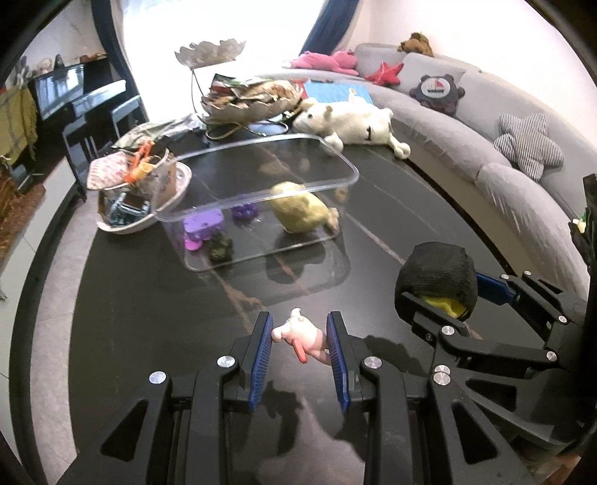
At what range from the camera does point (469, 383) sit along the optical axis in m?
0.062

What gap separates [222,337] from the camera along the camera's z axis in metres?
0.218

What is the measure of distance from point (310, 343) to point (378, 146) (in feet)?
1.889

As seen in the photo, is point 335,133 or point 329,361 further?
point 335,133

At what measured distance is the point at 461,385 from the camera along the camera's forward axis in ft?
0.194

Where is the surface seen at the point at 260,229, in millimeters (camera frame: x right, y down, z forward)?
(-43, -33, 253)

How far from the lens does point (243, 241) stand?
0.847 ft

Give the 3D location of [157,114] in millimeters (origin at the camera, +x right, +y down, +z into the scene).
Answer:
(-1551, -1584, 1791)

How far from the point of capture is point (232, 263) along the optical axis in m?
0.277

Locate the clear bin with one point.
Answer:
[261,194]

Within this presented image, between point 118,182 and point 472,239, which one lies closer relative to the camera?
point 118,182

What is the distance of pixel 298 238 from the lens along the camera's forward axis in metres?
0.291

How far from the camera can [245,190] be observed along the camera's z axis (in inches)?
14.11

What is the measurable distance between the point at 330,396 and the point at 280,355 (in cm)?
6.3

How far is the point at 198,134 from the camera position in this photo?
55.8cm

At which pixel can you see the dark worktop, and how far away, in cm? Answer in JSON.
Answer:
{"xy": [149, 299], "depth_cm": 23.9}

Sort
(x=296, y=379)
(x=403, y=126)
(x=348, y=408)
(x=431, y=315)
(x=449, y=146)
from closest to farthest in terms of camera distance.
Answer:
1. (x=348, y=408)
2. (x=431, y=315)
3. (x=296, y=379)
4. (x=449, y=146)
5. (x=403, y=126)

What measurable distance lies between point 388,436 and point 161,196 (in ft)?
0.917

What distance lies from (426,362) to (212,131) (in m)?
0.716
